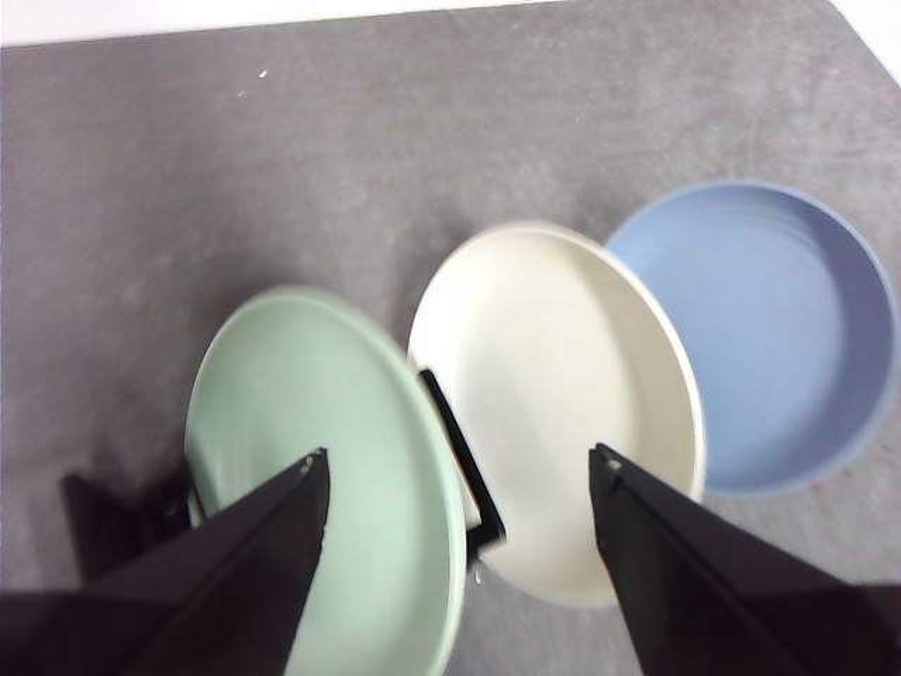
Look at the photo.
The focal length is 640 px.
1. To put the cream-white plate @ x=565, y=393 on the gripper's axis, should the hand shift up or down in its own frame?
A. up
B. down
B
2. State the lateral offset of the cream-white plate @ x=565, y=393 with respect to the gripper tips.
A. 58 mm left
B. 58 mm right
B
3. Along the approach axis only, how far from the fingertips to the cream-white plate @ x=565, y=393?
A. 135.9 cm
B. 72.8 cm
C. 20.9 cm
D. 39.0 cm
C
